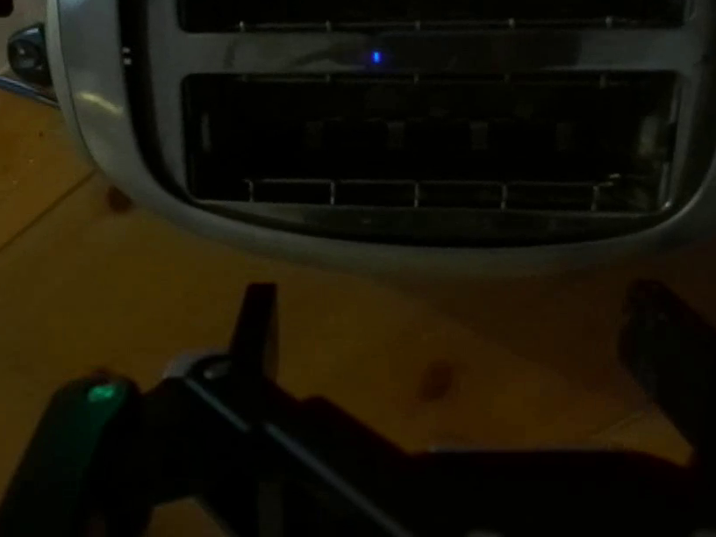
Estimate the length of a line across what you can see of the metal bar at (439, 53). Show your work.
Physical size ≈ 14.1 cm
Endpoints: (184, 54), (699, 52)
Size in pixels = √((699 − 184)² + (54 − 52)²) = 515 px
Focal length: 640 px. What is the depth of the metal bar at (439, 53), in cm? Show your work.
Depth = focal length × physical size / size in pixels = 640 × 14.1 / 515 = 17.5 cm
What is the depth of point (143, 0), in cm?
18.6
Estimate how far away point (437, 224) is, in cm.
18.8
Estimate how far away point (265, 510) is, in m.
0.098
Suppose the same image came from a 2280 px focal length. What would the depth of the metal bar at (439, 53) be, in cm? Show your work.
Depth = focal length × physical size / size in pixels = 2280 × 14.1 / 515 = 62.4 cm
